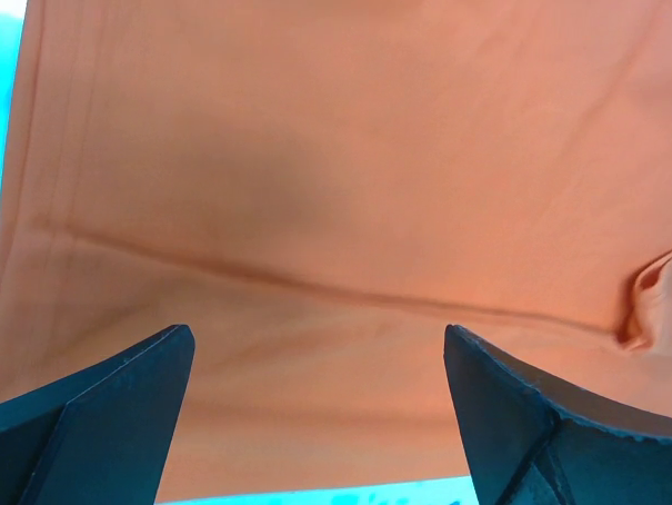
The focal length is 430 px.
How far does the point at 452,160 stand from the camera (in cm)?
21.2

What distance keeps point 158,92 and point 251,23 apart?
0.042 metres

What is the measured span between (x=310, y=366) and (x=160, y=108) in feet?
0.438

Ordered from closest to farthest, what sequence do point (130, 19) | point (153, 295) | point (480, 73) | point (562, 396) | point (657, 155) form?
point (562, 396)
point (130, 19)
point (153, 295)
point (480, 73)
point (657, 155)

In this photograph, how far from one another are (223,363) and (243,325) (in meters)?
0.020

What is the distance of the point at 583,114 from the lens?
23.9 centimetres

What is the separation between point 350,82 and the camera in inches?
7.09

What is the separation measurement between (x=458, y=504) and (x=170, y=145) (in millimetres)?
303

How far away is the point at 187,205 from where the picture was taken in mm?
168

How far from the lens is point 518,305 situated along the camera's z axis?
10.44 inches

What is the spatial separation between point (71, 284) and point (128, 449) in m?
0.084

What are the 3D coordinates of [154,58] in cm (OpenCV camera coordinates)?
(-6.2, -6.7, 15.0)

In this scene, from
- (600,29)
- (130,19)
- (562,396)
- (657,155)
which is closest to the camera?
(562,396)

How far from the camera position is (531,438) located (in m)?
0.082

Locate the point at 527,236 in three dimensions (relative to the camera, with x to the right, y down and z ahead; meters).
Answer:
(0.111, -0.009, 0.250)

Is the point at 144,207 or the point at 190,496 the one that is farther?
the point at 190,496

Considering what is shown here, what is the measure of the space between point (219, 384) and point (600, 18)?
0.867ft

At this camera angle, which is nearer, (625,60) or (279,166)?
(279,166)

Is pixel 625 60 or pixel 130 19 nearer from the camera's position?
pixel 130 19

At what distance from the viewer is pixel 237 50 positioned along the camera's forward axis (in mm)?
159

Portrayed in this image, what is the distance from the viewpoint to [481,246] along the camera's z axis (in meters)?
0.237

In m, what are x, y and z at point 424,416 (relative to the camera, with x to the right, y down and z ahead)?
(0.054, 0.100, 0.261)

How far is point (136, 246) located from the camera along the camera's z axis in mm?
166
